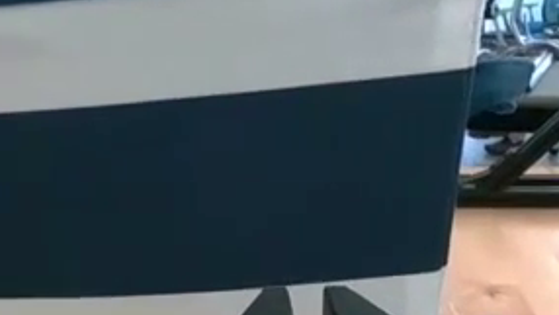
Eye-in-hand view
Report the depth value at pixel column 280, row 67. ~16.8 centimetres
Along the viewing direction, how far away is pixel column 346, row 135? ~17.8 centimetres
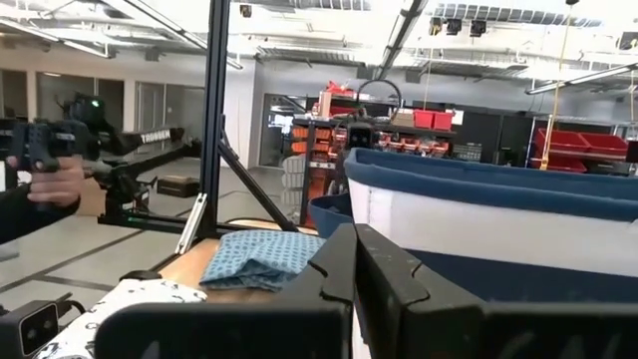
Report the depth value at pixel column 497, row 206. ~15.8 centimetres
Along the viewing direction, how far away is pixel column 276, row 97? ~504.7 centimetres
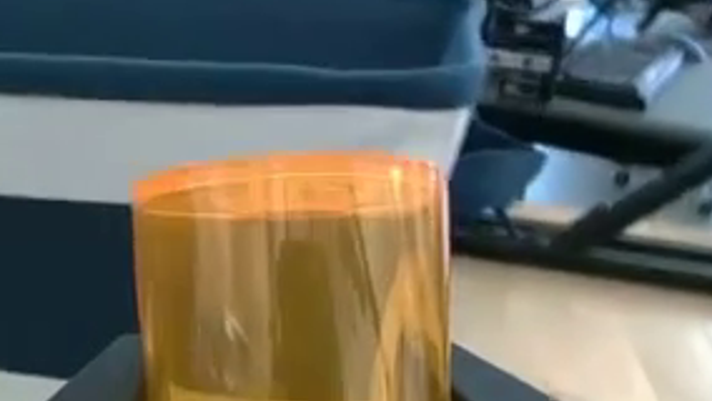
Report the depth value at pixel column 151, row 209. ~8.7 centimetres
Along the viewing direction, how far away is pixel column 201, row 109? ~19.2 centimetres
